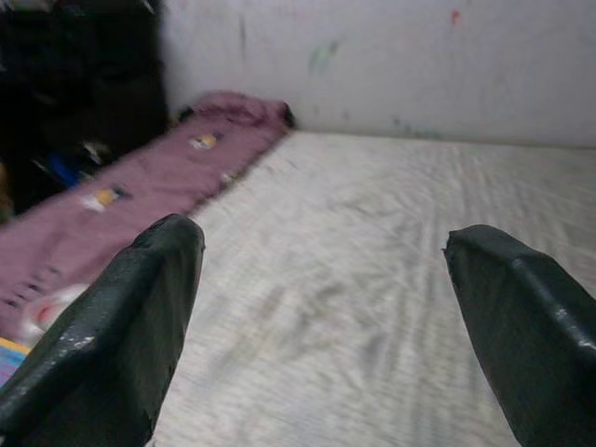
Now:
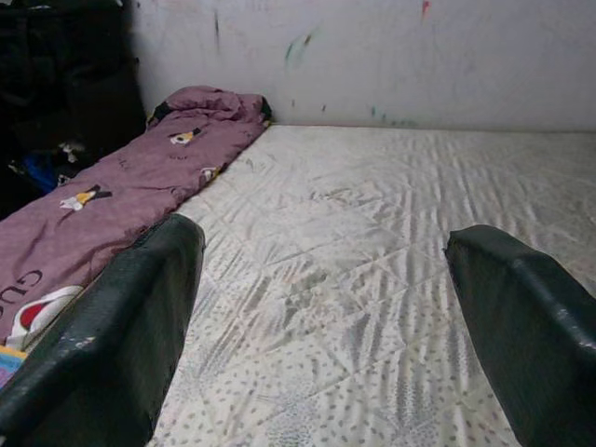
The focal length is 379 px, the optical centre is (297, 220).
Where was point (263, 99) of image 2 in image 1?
[286, 105]
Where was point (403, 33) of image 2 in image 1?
[431, 43]
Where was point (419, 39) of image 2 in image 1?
[447, 50]
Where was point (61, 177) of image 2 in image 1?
[84, 176]
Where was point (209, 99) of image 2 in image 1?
[233, 104]
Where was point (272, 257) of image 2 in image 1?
[288, 267]
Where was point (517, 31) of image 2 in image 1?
[551, 43]
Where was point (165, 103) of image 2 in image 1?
[189, 107]
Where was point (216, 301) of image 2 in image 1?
[230, 310]
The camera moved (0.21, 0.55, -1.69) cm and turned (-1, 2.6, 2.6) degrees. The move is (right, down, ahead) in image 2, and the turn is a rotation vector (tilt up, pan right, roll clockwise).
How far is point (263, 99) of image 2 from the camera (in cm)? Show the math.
Same point in image 1: (286, 105)
Lens distortion: small
With the camera's turn undone = (286, 105) rotated by (1, -2.6, -2.6) degrees = (263, 98)
Disparity in y = 98 - 99 = -1 px, too small to triangulate
Depth by eye ≈ 134.4 cm
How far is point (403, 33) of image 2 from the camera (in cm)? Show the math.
Same point in image 1: (431, 43)
Lens distortion: small
With the camera's turn undone = (431, 43) rotated by (1, -2.6, -2.6) degrees = (405, 32)
Disparity in x = 405 - 403 = 2 px, too small to triangulate
Depth by eye ≈ 117.7 cm
